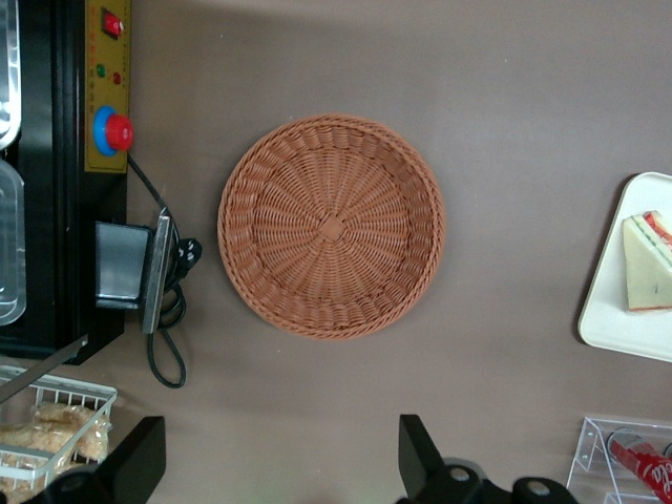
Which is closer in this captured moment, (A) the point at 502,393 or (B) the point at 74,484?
(B) the point at 74,484

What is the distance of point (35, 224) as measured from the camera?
0.433 metres

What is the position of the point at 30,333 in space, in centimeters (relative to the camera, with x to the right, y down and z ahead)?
(-34.3, 8.5, 45.0)

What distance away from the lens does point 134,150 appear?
55.0 centimetres

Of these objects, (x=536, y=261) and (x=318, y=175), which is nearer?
(x=318, y=175)

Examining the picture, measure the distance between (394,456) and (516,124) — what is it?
0.529m

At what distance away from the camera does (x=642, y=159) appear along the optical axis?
573 millimetres

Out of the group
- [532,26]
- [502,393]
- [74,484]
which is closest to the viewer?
[74,484]

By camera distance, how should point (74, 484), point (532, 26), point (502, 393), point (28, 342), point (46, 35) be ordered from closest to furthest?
point (74, 484) → point (46, 35) → point (28, 342) → point (532, 26) → point (502, 393)

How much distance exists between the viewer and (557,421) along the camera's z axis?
639 millimetres

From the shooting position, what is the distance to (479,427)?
63.8 cm

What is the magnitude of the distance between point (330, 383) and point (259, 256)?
0.728 ft

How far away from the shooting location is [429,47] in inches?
21.22

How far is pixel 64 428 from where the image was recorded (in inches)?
21.47

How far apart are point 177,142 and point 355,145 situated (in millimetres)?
241

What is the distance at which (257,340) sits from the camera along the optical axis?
0.602 metres

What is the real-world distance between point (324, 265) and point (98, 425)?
39.1 centimetres

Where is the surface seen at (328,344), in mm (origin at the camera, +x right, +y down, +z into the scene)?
(-16, 130, 607)

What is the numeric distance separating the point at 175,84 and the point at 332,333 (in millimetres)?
391

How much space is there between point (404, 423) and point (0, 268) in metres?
0.516

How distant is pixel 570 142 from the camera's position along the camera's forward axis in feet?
1.855

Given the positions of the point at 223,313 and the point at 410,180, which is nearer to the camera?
the point at 410,180

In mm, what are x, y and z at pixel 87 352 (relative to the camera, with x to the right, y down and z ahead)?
(-303, 114, 487)
